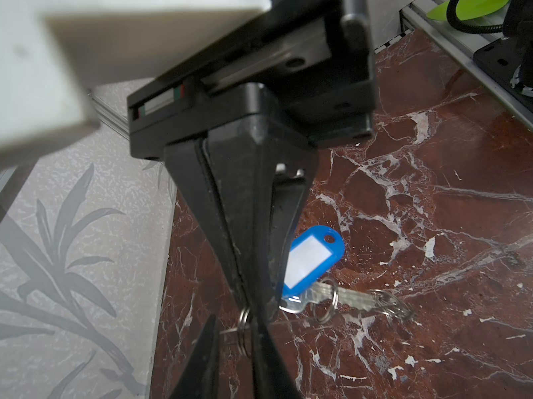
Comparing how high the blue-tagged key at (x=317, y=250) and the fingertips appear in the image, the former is higher.
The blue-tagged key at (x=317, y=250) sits 2.6 inches from the gripper's fingertips.
